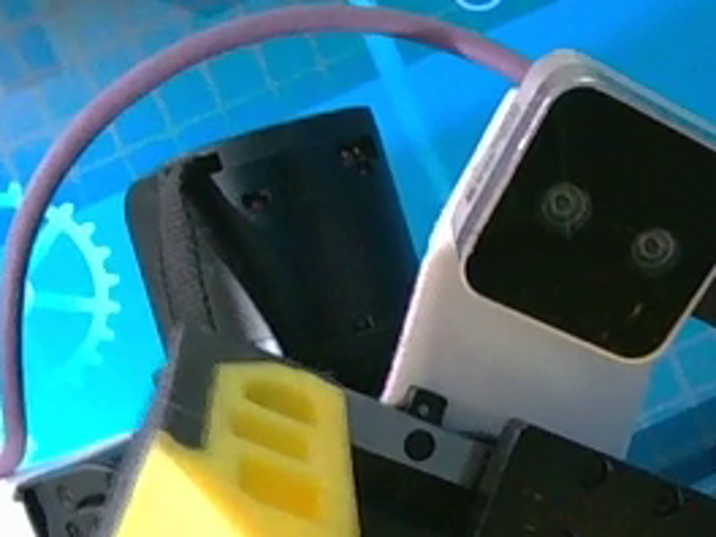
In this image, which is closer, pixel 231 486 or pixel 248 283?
pixel 231 486

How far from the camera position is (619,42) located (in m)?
0.749

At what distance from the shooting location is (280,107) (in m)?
0.766

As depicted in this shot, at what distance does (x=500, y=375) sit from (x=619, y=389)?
0.075ft

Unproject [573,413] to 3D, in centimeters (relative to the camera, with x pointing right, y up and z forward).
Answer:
(4.1, -2.8, 19.9)

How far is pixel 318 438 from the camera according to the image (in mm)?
148

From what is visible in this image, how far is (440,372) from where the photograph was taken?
20.0 cm

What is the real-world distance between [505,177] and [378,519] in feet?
0.211

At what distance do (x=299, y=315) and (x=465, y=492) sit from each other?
77 mm

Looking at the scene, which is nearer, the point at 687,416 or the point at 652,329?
the point at 652,329

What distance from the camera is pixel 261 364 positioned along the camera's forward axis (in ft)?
0.521

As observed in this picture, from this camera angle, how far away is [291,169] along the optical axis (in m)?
0.257

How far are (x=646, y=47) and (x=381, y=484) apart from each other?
2.029 feet

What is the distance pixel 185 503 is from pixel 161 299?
17.4 centimetres

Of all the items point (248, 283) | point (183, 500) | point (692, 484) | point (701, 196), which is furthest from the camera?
point (692, 484)

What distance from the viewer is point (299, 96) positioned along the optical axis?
76.5 centimetres

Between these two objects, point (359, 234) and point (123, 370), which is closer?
point (359, 234)

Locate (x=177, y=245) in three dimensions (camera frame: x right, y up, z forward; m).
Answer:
(-0.043, 0.005, 0.272)

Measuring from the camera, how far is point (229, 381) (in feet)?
0.495

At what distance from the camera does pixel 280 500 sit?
131 mm

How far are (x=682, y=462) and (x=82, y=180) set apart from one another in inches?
18.32

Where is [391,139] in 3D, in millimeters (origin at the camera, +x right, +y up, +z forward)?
(25, 88, 758)

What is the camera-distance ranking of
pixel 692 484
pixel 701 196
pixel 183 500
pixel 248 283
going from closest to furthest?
1. pixel 183 500
2. pixel 701 196
3. pixel 248 283
4. pixel 692 484
